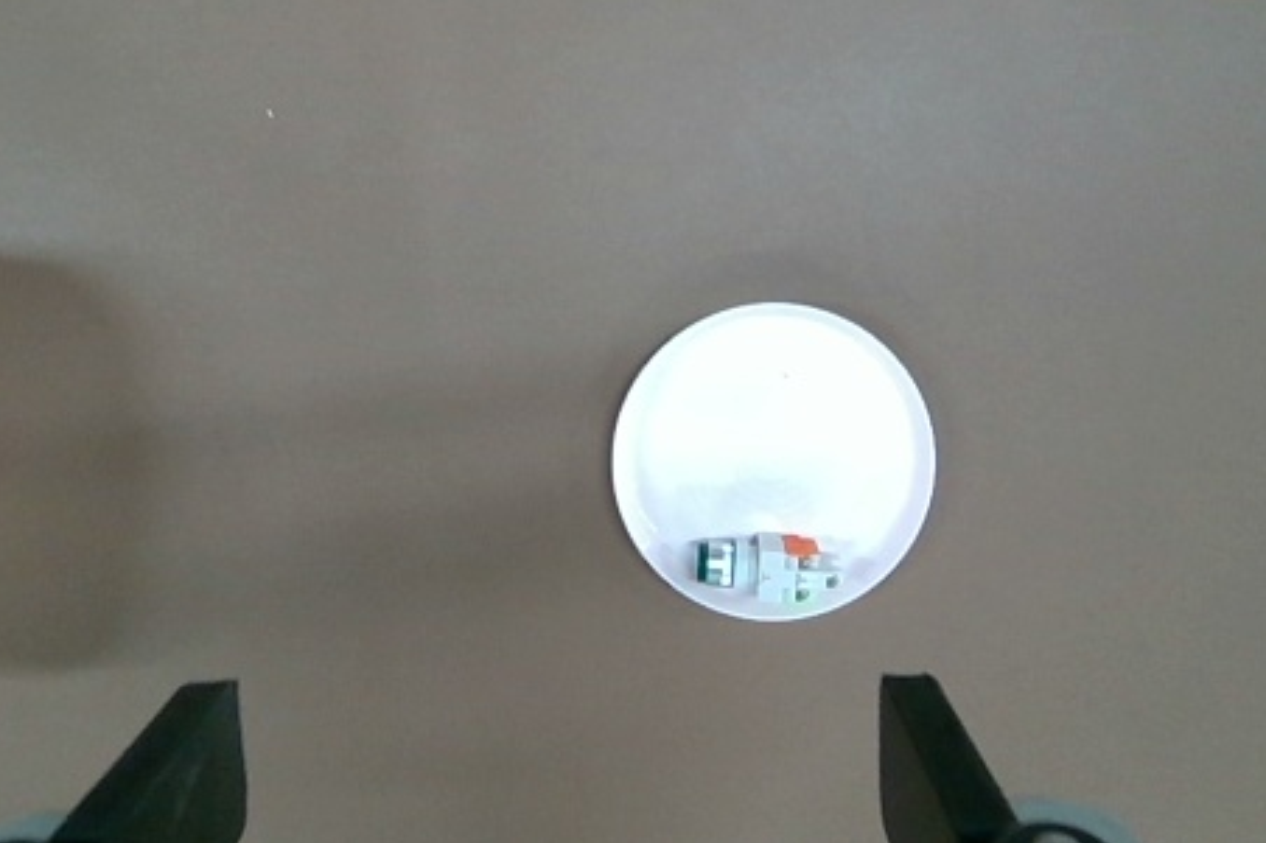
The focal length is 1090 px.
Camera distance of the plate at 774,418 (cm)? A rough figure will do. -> approximately 63 cm
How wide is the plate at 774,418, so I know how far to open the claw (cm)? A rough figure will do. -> approximately 18 cm
